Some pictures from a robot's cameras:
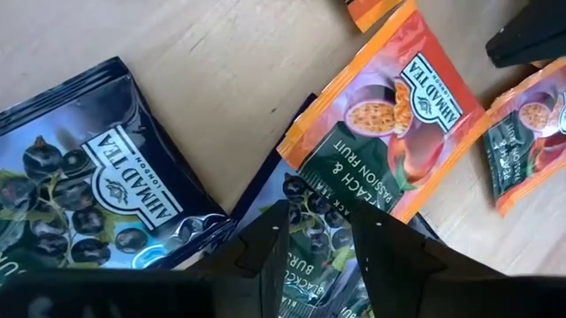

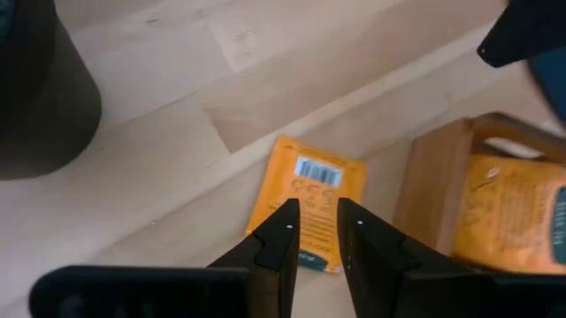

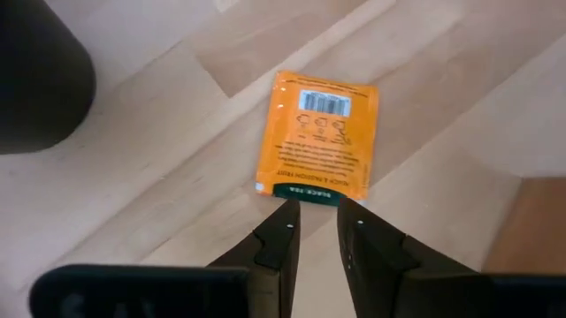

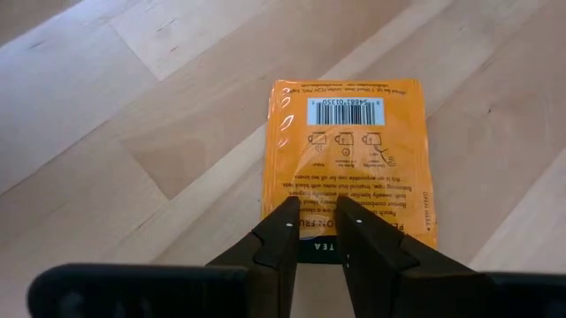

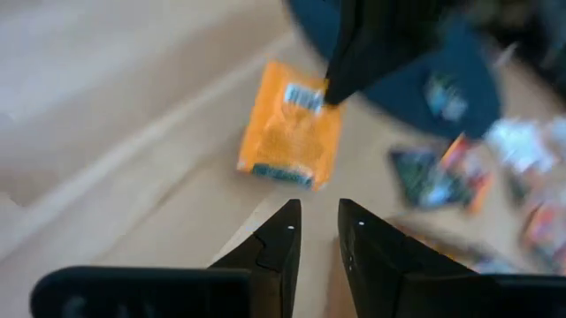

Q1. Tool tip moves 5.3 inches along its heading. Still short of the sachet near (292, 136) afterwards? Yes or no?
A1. no

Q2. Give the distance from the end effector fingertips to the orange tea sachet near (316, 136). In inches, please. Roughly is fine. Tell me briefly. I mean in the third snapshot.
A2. Around 3 inches, I'd say.

